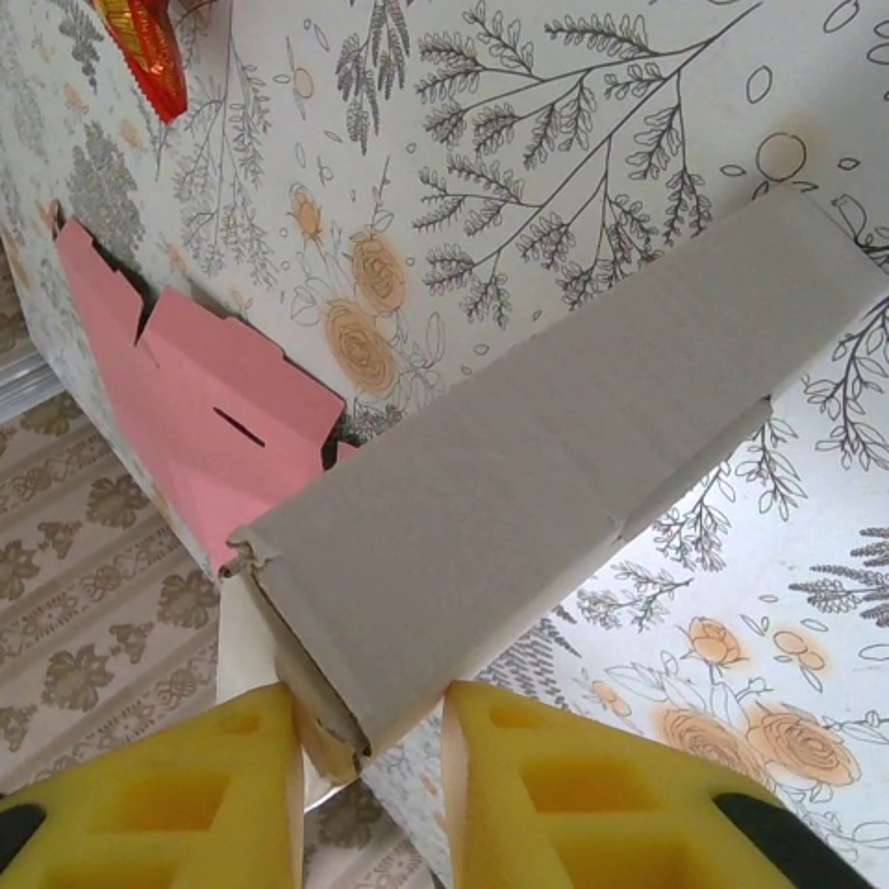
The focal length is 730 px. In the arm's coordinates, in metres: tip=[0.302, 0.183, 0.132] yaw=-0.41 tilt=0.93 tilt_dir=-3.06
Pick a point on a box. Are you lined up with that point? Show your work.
Box: pixel (549, 463)
Spot straight below the gripper: (826, 328)
Offset right in the picture ≈ -0.005 m
Offset up in the picture ≈ 0.020 m, ignoring height (the point only appears below the landing spot because of the viewpoint)
Picture right, in the arm's axes = (cos(yaw), sin(yaw)) = (cos(-0.41), sin(-0.41)) = (0.917, -0.399)
Picture up, in the arm's axes = (-sin(yaw), cos(yaw)) = (0.399, 0.917)
Move = offset right * picture right + offset up * picture up = -0.005 * (0.917, -0.399) + 0.020 * (0.399, 0.917) = (0.003, 0.020) m
Goal = tip + move = (0.302, 0.183) + (0.003, 0.020) = (0.305, 0.203) m
Length of the move = sqrt(0.003^2 + 0.020^2) = 0.02022 m
Lined up (within 0.02 m)? 0.02022 >= 0.02, so no
